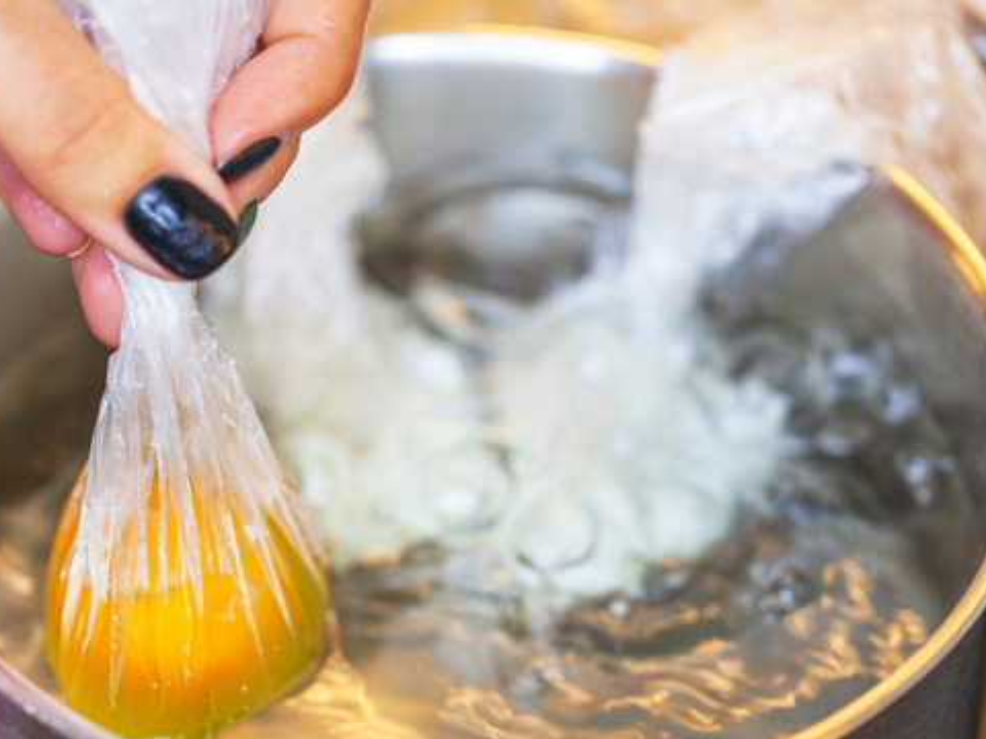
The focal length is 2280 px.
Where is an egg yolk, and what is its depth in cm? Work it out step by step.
Position in the image: (183, 623)
Edge pixels: (48, 653), (325, 592)
Apparent size = sqrt((325 - 48)^2 + (653 - 592)^2) = 284 px
Real size: about 4.3 cm
Distance from the camera = focal length * real size / apparent size = 2280 * 4.3 / 284 = 34.5 cm
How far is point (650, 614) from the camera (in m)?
0.386
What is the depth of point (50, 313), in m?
0.421
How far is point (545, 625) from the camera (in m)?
0.385
